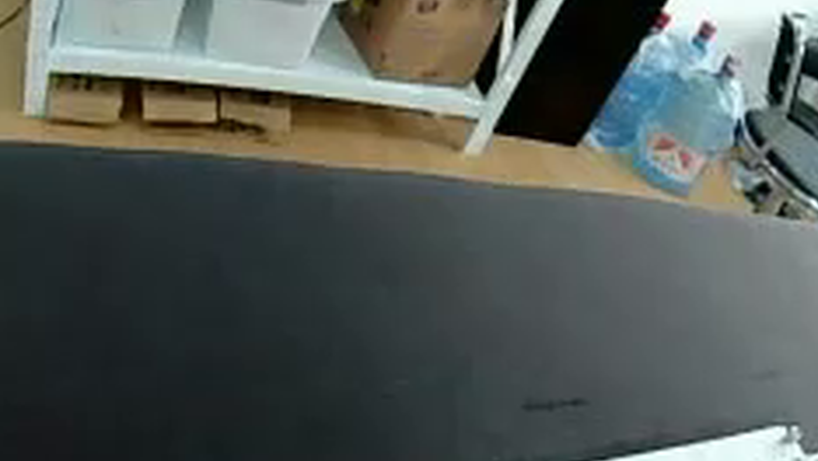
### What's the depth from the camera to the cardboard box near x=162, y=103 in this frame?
1439 millimeters.

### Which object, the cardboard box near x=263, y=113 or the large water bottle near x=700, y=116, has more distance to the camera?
The large water bottle.

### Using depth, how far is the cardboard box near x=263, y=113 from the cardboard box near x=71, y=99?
422 millimeters.

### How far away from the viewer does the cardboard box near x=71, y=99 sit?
1324 millimeters.

